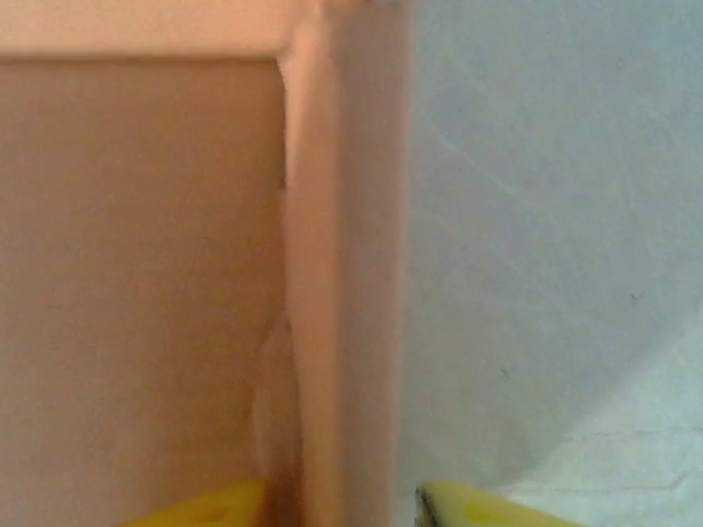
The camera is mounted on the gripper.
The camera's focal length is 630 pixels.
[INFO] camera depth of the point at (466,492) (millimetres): 84
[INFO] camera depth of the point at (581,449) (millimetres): 103
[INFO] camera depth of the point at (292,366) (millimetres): 86
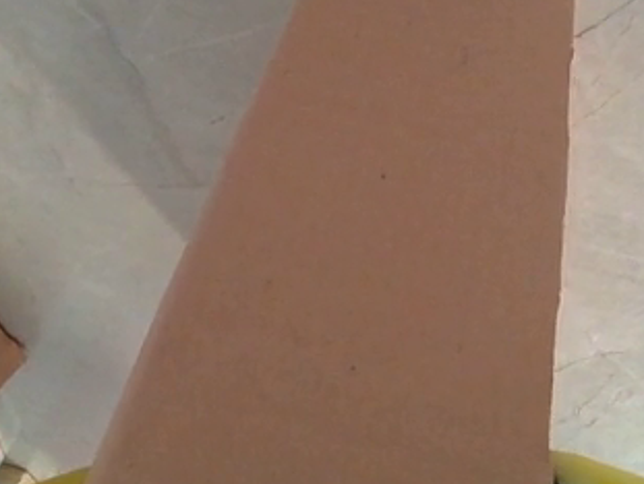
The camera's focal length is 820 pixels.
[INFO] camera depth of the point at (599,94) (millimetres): 146
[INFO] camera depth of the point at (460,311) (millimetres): 88
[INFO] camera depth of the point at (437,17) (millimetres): 113
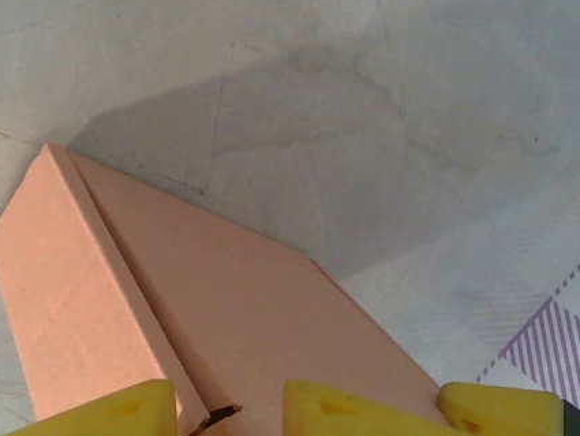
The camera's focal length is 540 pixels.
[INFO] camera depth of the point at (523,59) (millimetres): 306
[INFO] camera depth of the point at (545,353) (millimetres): 648
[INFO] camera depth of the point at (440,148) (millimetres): 301
